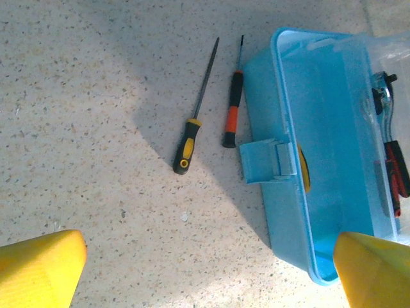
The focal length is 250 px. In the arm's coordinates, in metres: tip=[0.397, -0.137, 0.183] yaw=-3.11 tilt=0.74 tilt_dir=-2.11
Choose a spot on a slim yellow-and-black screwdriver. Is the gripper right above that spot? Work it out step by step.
Slim yellow-and-black screwdriver: pixel (184, 147)
Going straight down, the gripper lands at: (133, 208)
Gap right in the picture ≈ 0.048 m
Gap up in the picture ≈ 0.064 m
Picture right, in the arm's axes = (cos(yaw), sin(yaw)) = (cos(-3.11), sin(-3.11)) = (-1.000, -0.032)
Picture up, in the arm's axes = (-sin(yaw), cos(yaw)) = (0.032, -1.000)
Move = gap right * picture right + gap up * picture up = 0.048 * (-1.000, -0.032) + 0.064 * (0.032, -1.000) = (-0.046, -0.066) m
New position = tip + move = (0.397, -0.137) + (-0.046, -0.066) = (0.351, -0.203) m
Distance to move = sqrt((-0.046)^2 + (-0.066)^2) = 0.080 m
Lined up (within 0.02 m)? 0.080 >= 0.02, so no
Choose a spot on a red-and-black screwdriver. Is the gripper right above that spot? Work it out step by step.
Red-and-black screwdriver: pixel (231, 109)
Going straight down, the gripper lands at: (133, 208)
Gap right in the picture ≈ 0.108 m
Gap up in the picture ≈ 0.113 m
Picture right, in the arm's axes = (cos(yaw), sin(yaw)) = (cos(-3.11), sin(-3.11)) = (-1.000, -0.032)
Picture up, in the arm's axes = (-sin(yaw), cos(yaw)) = (0.032, -1.000)
Move = gap right * picture right + gap up * picture up = 0.108 * (-1.000, -0.032) + 0.113 * (0.032, -1.000) = (-0.104, -0.116) m
New position = tip + move = (0.397, -0.137) + (-0.104, -0.116) = (0.293, -0.253) m
Distance to move = sqrt((-0.104)^2 + (-0.116)^2) = 0.156 m
Lined up (within 0.02 m)? 0.156 >= 0.02, so no
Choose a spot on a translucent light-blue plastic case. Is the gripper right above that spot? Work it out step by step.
Translucent light-blue plastic case: pixel (259, 96)
Going straight down, the gripper lands at: (133, 208)
Gap right in the picture ≈ 0.128 m
Gap up in the picture ≈ 0.124 m
Picture right, in the arm's axes = (cos(yaw), sin(yaw)) = (cos(-3.11), sin(-3.11)) = (-1.000, -0.032)
Picture up, in the arm's axes = (-sin(yaw), cos(yaw)) = (0.032, -1.000)
Move = gap right * picture right + gap up * picture up = 0.128 * (-1.000, -0.032) + 0.124 * (0.032, -1.000) = (-0.124, -0.128) m
New position = tip + move = (0.397, -0.137) + (-0.124, -0.128) = (0.273, -0.265) m
Distance to move = sqrt((-0.124)^2 + (-0.128)^2) = 0.178 m
Lined up (within 0.02 m)? 0.178 >= 0.02, so no
